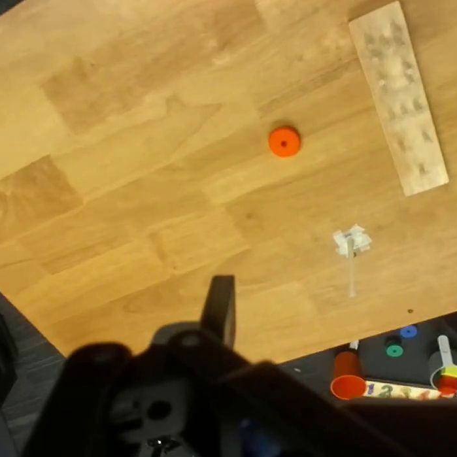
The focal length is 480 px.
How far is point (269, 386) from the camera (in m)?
0.091
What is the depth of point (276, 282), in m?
0.695
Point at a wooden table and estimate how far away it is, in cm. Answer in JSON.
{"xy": [127, 216], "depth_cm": 65.0}
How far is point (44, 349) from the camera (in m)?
2.108
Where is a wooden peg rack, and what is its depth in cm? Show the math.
Pixel: (401, 111)
Endpoints: (376, 107), (424, 91)
Size in pixels = sqrt((424 - 376)^2 + (107 - 91)^2) = 51 px
Real size ≈ 5.3 cm
Depth = focal length * real size / size in pixels = 480 * 5.3 / 51 = 49.9 cm
